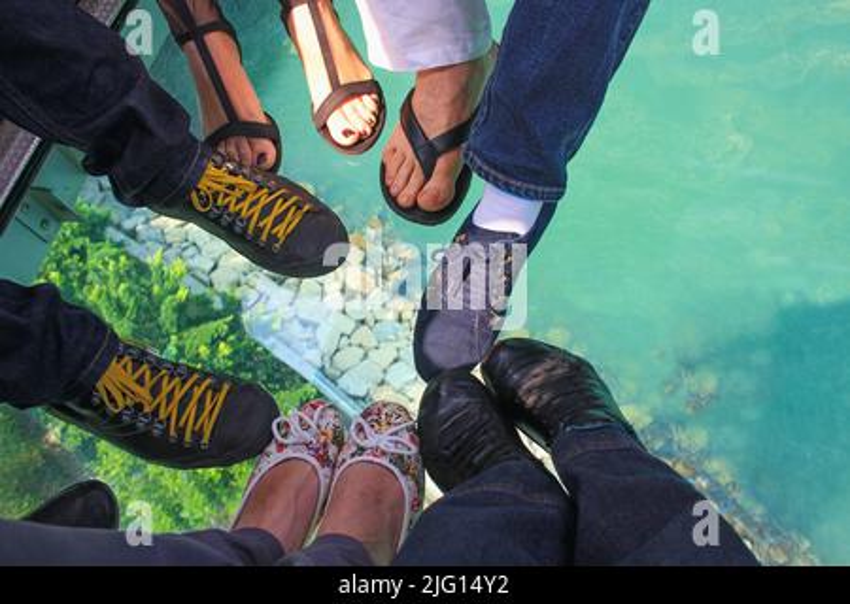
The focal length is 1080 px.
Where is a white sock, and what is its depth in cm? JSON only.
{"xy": [505, 212], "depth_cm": 120.4}
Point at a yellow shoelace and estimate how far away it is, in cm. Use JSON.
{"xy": [167, 397], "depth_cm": 122.9}
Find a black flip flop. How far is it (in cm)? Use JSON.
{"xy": [429, 165], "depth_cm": 134.0}
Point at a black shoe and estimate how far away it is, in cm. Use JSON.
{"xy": [174, 412], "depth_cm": 123.3}
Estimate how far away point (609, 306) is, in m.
1.443
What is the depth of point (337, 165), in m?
1.449
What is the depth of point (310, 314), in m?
1.434
